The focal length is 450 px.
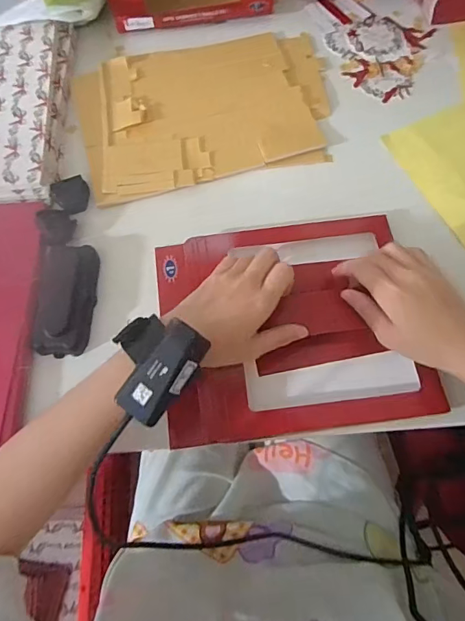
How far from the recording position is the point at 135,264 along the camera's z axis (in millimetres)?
456

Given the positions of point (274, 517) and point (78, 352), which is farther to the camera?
point (274, 517)

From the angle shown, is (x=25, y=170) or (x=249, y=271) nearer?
(x=249, y=271)

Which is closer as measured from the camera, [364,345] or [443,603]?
[364,345]

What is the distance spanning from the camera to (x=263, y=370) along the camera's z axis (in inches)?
16.66

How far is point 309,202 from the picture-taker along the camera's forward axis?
1.566ft

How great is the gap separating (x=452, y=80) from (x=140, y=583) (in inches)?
24.96

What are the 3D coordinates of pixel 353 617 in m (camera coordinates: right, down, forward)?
(0.085, 0.215, 0.343)

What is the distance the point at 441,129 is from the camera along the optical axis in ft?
1.645

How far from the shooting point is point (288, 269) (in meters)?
0.387

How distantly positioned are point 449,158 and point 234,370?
334 millimetres

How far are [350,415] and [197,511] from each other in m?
0.220

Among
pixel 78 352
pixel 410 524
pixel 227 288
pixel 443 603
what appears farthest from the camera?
pixel 410 524

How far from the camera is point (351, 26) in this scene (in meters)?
0.560

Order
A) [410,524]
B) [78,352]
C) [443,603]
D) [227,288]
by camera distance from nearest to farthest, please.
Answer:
[227,288], [78,352], [443,603], [410,524]

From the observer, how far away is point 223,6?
534 mm

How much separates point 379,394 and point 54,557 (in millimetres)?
607

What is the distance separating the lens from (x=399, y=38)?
0.549 m

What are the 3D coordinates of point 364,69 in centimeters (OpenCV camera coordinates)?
(16.0, -29.3, 53.5)

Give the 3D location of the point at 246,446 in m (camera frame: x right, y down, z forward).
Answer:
(0.016, 0.164, 0.571)

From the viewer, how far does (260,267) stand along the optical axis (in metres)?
0.385

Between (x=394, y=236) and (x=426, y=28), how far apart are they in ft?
1.035

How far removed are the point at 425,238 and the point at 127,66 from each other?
400mm
